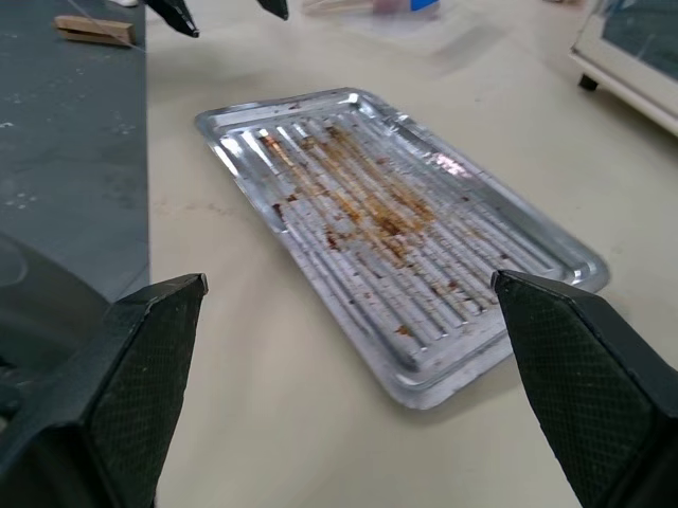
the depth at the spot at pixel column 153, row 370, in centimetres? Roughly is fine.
It's roughly 7 cm from the lens.
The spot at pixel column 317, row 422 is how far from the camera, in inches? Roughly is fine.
6 in from the camera.
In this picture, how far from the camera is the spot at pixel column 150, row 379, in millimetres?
Maybe 70 mm.
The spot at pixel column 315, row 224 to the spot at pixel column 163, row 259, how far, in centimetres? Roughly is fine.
They're about 8 cm apart.
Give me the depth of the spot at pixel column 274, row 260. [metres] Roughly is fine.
Depth: 0.23 m.
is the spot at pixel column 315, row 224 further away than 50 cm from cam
No.
